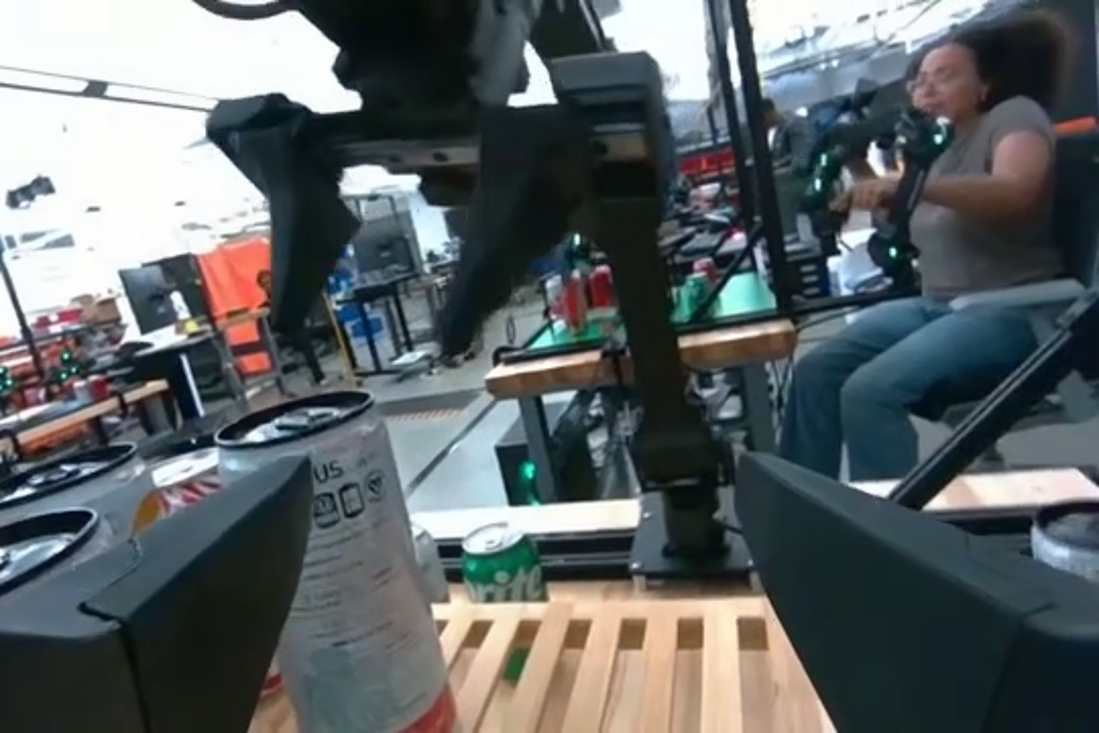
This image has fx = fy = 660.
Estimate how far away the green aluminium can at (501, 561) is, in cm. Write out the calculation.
Actual size ~ 6.4 cm
Edges: (463, 561), (540, 561)
Apparent size = 540 - 463 = 77 px
Depth = focal length * actual size / apparent size = 660 * 6.4 / 77 = 54.9 cm
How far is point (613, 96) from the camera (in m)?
0.200
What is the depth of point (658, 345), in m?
0.566
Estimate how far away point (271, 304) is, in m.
0.243
